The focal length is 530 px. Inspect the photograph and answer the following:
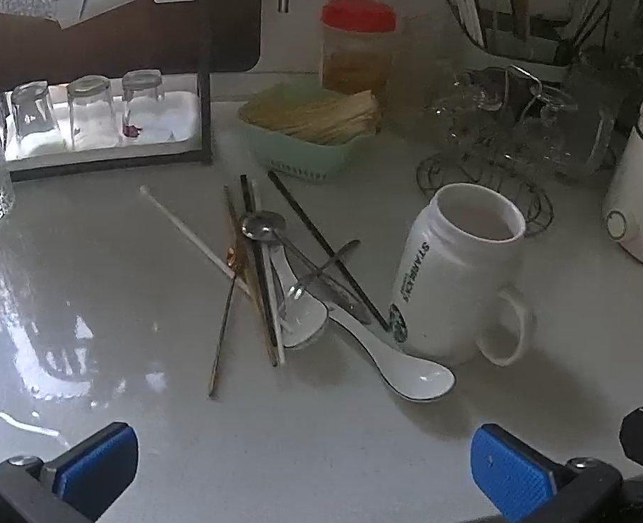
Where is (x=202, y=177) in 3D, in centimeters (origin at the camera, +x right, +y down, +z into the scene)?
(-12.7, -9.1, 56.1)

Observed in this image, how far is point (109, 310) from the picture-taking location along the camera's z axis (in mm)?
413

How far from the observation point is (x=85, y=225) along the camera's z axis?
48.8cm

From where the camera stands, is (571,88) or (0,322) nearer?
(0,322)

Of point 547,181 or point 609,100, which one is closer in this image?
point 609,100

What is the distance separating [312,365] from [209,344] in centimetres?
8.0

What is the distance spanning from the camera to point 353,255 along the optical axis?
49.5cm

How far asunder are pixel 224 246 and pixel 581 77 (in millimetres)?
478

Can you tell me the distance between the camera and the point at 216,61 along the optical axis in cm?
58.5

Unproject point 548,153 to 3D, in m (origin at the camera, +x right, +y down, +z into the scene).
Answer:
(0.257, -0.127, 0.561)

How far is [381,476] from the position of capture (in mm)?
333

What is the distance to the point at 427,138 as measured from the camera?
0.679m

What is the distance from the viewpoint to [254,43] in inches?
23.07

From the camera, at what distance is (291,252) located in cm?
49.0

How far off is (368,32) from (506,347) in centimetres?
39.5

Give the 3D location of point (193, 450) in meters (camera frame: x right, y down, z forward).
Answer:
(-0.085, 0.124, 0.331)

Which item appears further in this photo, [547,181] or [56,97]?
[547,181]

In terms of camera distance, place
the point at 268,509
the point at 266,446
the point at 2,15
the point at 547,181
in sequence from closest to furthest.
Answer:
the point at 268,509 < the point at 266,446 < the point at 2,15 < the point at 547,181

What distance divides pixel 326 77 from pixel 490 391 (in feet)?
1.389

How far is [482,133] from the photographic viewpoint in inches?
22.34

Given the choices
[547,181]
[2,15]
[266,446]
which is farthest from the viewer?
[547,181]

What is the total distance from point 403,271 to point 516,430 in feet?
0.487

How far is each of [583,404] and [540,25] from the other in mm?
523
